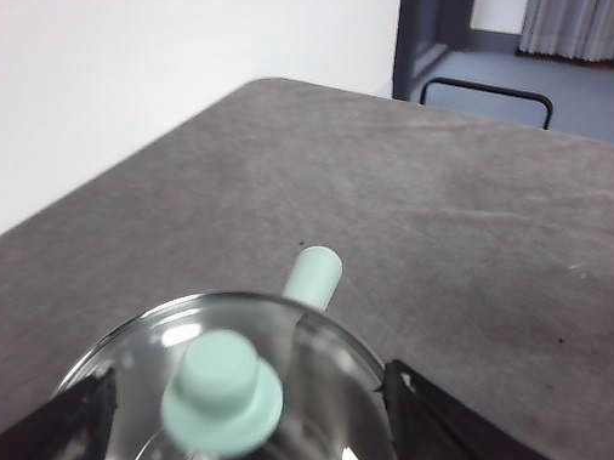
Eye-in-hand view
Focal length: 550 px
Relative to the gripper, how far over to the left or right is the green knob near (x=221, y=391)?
left: 0.5 in
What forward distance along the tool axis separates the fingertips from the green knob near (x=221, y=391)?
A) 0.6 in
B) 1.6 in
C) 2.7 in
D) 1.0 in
C
